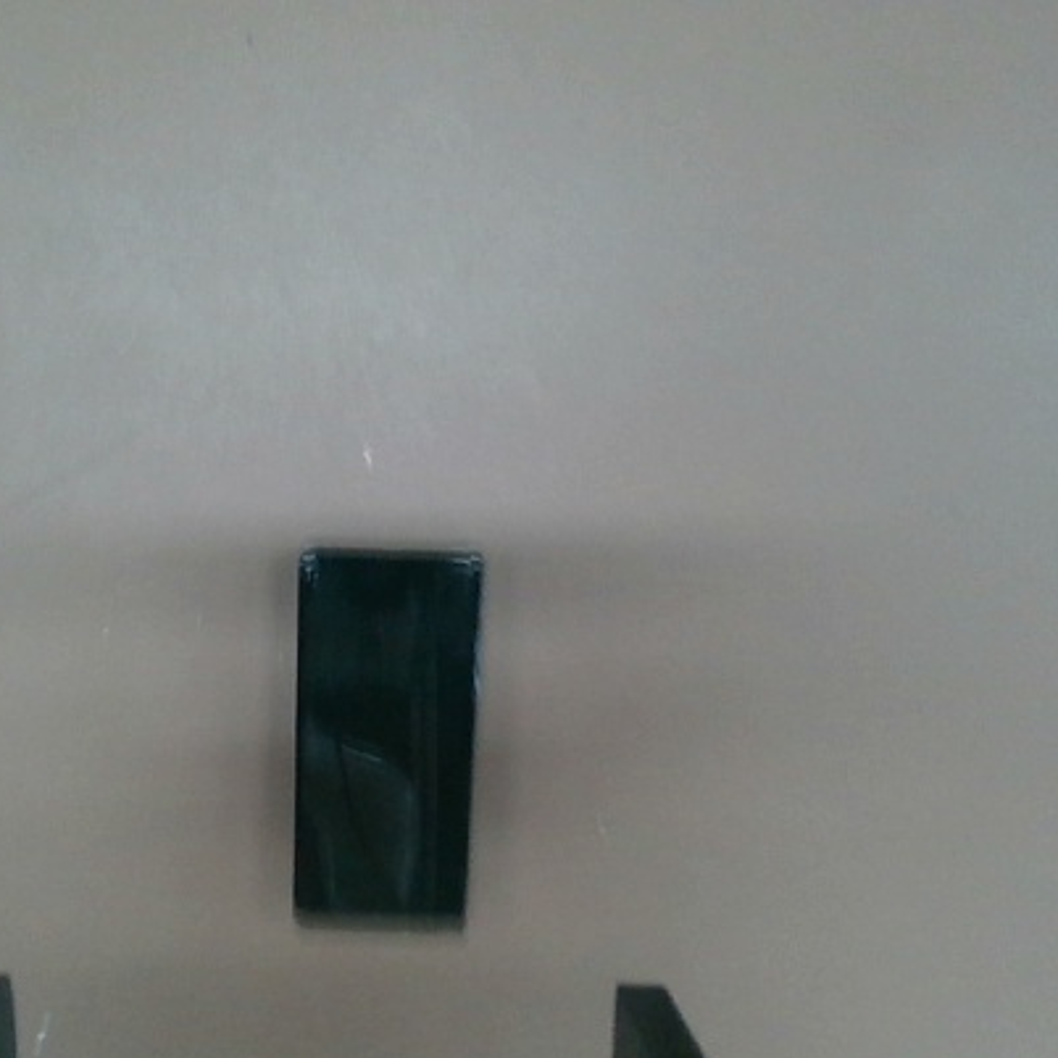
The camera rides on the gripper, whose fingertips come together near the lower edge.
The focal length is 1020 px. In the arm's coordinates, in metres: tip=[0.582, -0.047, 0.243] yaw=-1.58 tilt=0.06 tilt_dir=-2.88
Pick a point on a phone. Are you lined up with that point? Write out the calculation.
Phone: at (385, 735)
Spot straight below the gripper: (346, 684)
Gap right in the image ≈ 0.015 m
Gap up in the image ≈ -0.021 m
Image right, in the arm's axes = (cos(yaw), sin(yaw)) = (cos(-1.58), sin(-1.58)) = (-0.009, -1.000)
Image up, in the arm's axes = (-sin(yaw), cos(yaw)) = (1.000, -0.009)
Move = gap right × image right + gap up × image up = 0.015 × (-0.009, -1.000) + (-0.021) × (1.000, -0.009) = (-0.021, -0.015) m
Target = tip + move = (0.582, -0.047) + (-0.021, -0.015) = (0.561, -0.062) m
Length of the move = √((-0.021)² + (-0.015)²) = 0.026 m
Lined up (within 0.02 m)? 0.026 ≥ 0.02, so no
